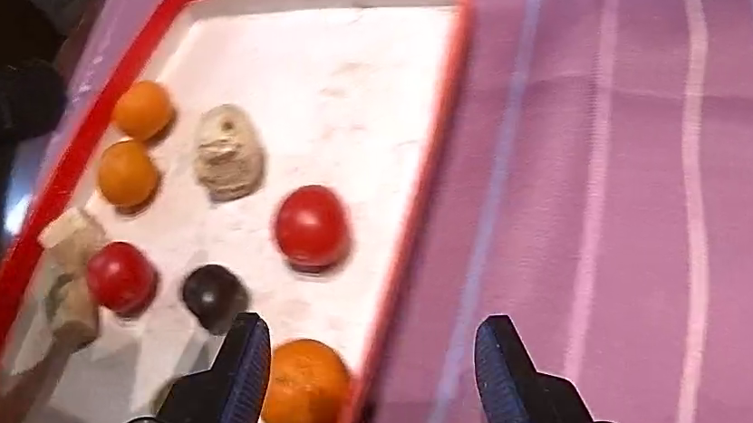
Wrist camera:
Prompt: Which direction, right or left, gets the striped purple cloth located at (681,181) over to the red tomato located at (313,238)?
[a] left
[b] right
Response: [a] left

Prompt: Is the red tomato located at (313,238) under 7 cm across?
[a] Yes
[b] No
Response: [a] Yes

